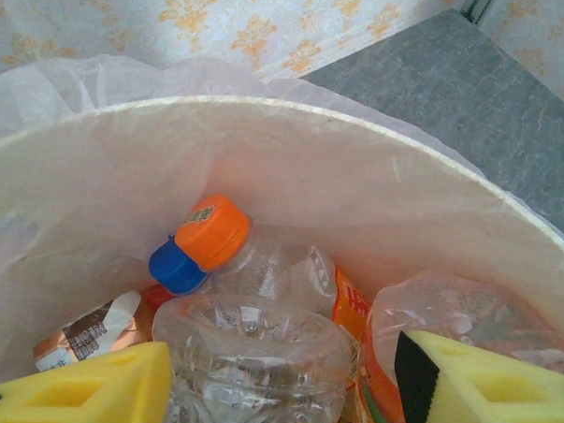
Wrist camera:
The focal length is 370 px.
Q1. If this photo were flipped left-to-right, on which side would the blue cap at (174, 267) appear, right or left?
A1. right

Q2. From the camera's view, if a tape measure were pulled out from the blue cap at (174, 267) to reach the gripper, which way would it extend, right or left?
A2. right

